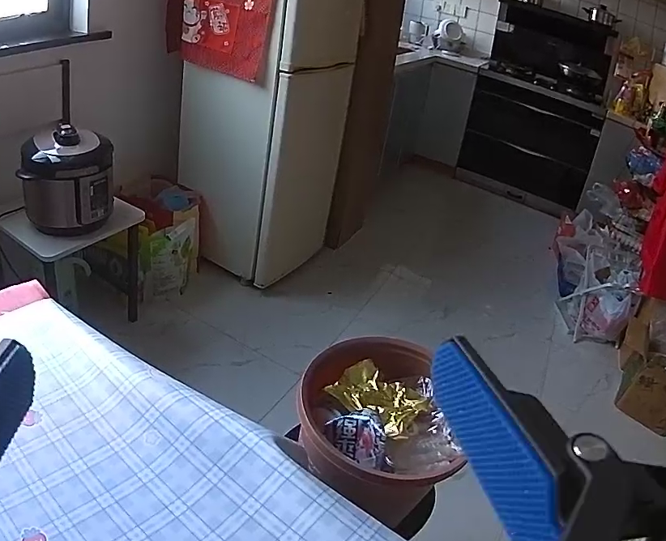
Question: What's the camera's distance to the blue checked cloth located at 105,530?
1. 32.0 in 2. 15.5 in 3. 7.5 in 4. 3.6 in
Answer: 2.

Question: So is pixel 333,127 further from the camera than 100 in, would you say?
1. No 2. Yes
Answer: 1.

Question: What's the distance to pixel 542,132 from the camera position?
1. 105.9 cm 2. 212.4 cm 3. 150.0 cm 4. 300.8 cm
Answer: 4.

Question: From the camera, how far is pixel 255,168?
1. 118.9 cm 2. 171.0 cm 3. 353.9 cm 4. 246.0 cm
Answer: 2.

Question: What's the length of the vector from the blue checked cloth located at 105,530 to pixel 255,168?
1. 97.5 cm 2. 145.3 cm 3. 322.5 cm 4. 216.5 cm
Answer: 2.

